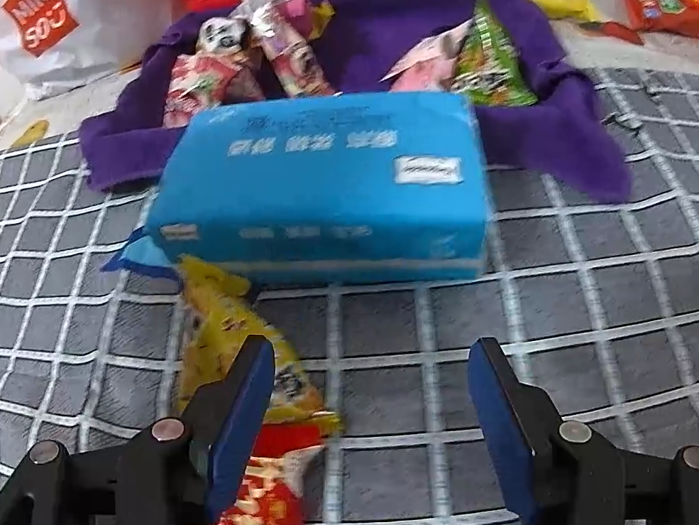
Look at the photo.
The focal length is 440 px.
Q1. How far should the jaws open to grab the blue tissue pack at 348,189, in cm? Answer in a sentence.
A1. The span of the blue tissue pack at 348,189 from edge to edge is 9.3 cm.

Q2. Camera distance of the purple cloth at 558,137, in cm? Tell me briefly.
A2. The depth of the purple cloth at 558,137 is 23.2 cm.

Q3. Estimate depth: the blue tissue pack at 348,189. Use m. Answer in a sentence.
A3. The z-distance from the camera to the blue tissue pack at 348,189 is 0.179 m.

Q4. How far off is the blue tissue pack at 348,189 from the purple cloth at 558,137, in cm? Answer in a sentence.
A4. The distance of the purple cloth at 558,137 from the blue tissue pack at 348,189 is about 13.4 cm.

